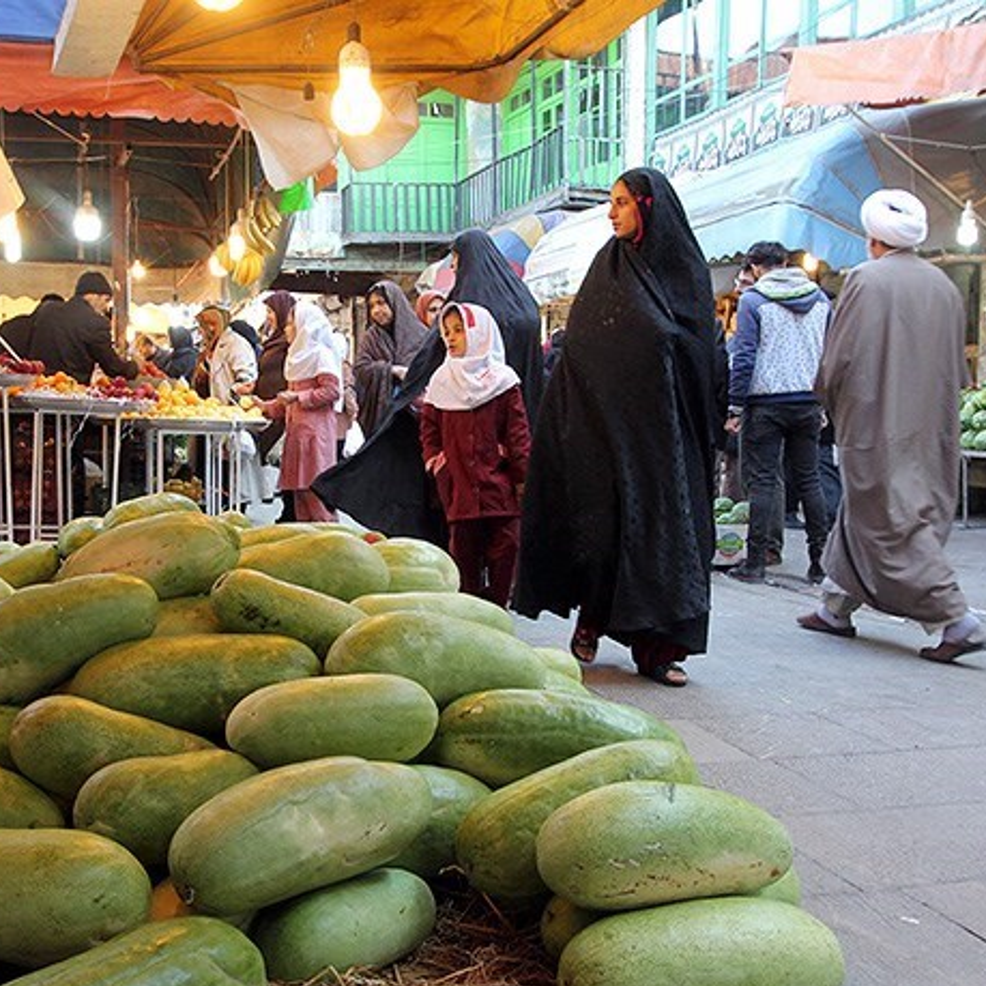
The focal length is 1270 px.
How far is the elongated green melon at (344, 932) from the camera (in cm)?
236.9
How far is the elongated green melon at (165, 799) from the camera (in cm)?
237.1
